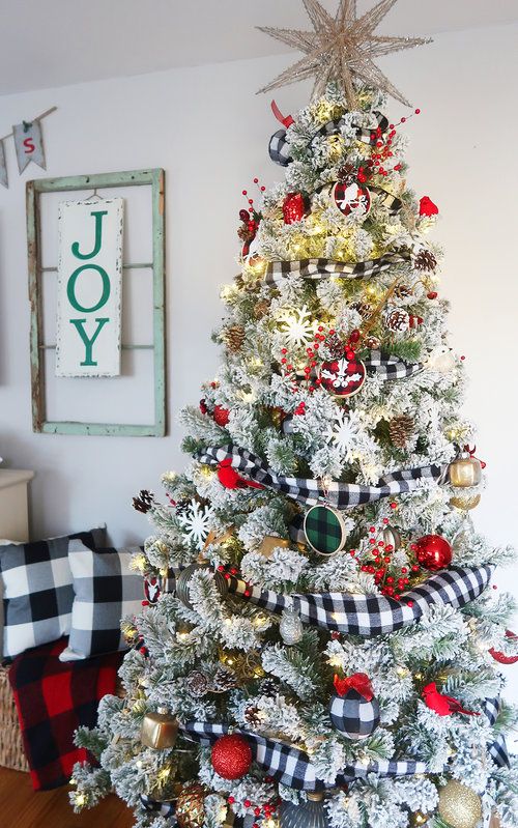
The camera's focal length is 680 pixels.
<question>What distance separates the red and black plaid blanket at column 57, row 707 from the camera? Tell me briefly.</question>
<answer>Around 222 cm.</answer>
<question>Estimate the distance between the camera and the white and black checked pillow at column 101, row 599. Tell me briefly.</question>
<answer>237 cm.</answer>
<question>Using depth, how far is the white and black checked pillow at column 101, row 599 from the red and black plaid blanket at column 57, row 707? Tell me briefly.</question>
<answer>Best guess: 36 cm.</answer>
